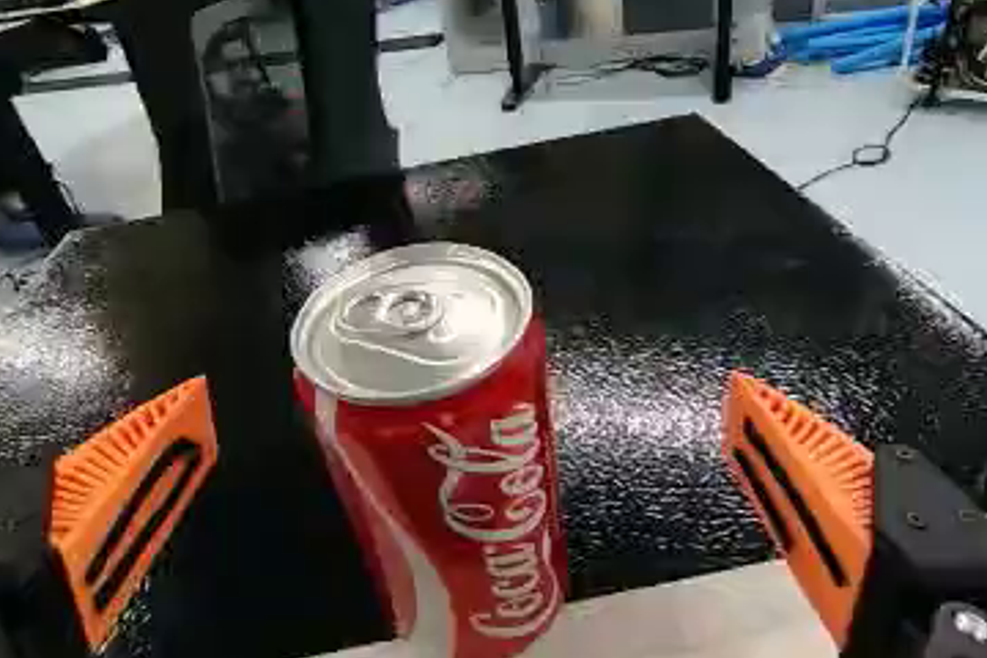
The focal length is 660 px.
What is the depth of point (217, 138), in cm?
62.3
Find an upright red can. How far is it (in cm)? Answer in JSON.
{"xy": [437, 514], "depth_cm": 14.3}
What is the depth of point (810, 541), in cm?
13.7
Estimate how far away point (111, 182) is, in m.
2.841
